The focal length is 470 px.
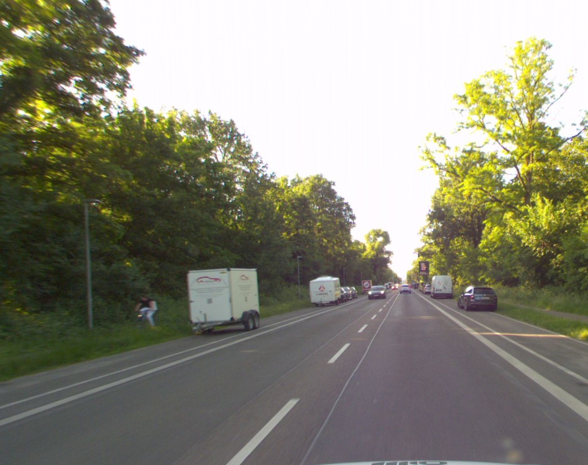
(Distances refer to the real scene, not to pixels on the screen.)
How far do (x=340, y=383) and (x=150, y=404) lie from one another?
2630 millimetres

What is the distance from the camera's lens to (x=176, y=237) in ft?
107

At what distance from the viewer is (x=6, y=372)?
37.7ft

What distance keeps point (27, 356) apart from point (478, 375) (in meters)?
10.5

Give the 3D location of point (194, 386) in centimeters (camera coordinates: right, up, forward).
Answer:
(-152, -246, 798)

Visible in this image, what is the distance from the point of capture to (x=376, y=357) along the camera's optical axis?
942 centimetres

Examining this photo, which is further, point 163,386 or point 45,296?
point 45,296

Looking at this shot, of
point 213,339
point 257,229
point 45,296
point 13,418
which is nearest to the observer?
point 13,418

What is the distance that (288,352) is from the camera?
36.4ft

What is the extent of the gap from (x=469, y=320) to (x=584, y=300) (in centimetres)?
754

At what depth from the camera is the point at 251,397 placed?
666 centimetres

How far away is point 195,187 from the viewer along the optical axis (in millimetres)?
38419

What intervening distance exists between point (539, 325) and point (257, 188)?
156 feet

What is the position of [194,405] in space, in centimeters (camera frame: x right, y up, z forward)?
(-125, -226, 654)

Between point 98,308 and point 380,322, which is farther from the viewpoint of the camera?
point 98,308

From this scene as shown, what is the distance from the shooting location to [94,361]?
12672mm

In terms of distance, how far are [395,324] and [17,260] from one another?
14745 mm

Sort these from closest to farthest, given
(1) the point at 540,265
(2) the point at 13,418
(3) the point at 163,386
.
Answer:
1. (2) the point at 13,418
2. (3) the point at 163,386
3. (1) the point at 540,265

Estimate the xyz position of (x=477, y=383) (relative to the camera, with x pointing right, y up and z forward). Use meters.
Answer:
(2.72, -2.21, 6.51)

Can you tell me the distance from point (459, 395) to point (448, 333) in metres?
8.00

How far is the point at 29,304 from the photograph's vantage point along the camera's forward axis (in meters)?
22.1

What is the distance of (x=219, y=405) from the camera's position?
6.47m

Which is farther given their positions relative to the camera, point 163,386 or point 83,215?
point 83,215
